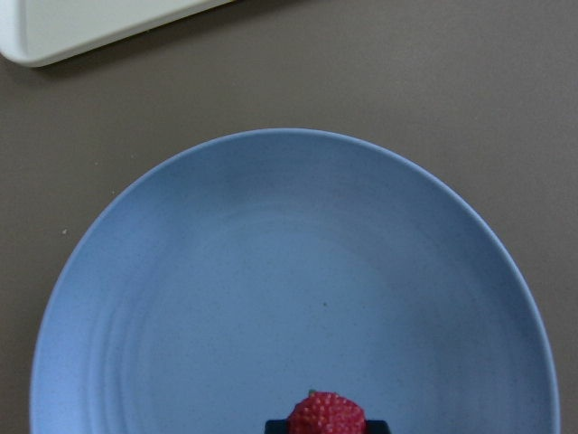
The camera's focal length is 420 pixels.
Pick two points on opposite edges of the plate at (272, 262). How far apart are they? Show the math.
True size ≈ 21.0 cm
Opposite edges: (58, 281), (524, 281)
Size in the image = 524 - 58 = 466 px
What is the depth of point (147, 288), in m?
0.21
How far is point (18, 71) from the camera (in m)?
0.28
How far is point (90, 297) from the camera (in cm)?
20.7
